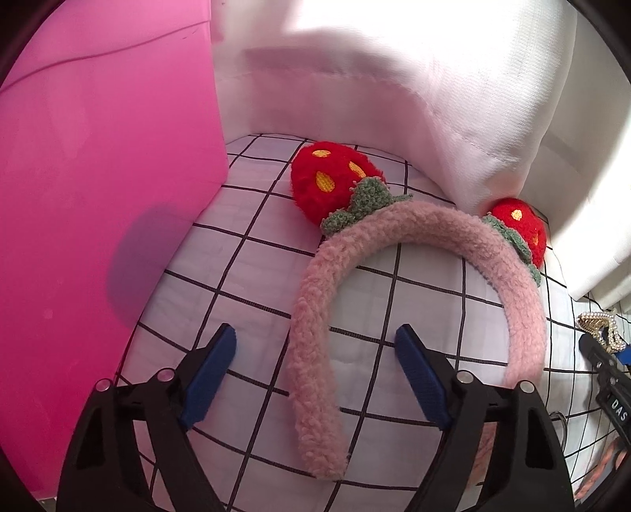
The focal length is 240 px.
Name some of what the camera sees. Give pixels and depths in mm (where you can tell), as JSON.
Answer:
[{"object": "fuzzy pink headband", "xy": [417, 222], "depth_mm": 123}, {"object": "tall pink box", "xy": [99, 197]}]

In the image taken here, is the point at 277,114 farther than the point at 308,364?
Yes

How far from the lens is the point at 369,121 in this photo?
17.6cm

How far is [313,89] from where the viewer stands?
163mm

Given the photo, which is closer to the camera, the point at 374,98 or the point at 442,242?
the point at 442,242

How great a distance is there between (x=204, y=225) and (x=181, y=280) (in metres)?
0.042

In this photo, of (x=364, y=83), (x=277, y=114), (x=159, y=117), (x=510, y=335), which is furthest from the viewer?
(x=277, y=114)

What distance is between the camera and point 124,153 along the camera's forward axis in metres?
0.070

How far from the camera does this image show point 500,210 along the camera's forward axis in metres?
0.126

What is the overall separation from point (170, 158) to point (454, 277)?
180 millimetres

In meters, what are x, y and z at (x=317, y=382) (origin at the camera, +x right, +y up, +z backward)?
(0.000, -0.048, -0.090)

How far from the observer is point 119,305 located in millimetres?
97

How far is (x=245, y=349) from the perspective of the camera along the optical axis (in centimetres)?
11.6

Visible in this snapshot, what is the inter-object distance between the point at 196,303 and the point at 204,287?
10 millimetres

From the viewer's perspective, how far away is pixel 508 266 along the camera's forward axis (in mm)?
109

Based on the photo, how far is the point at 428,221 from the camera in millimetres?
123

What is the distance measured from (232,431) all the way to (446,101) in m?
0.217

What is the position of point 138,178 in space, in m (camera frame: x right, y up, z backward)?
(-0.083, 0.040, -0.086)
